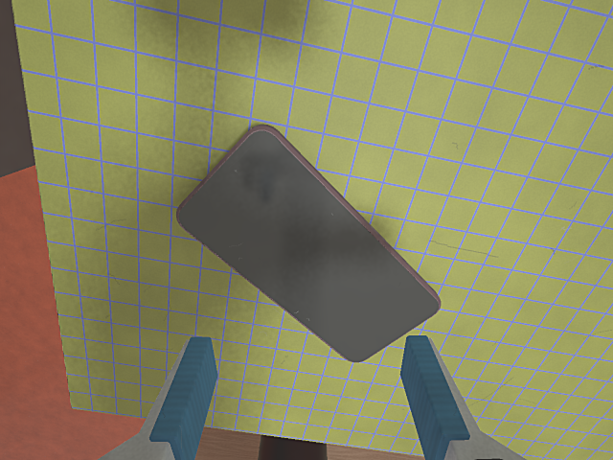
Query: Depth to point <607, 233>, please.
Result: 187 mm
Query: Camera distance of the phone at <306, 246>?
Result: 183 mm
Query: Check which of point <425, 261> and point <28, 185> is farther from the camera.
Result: point <28, 185>
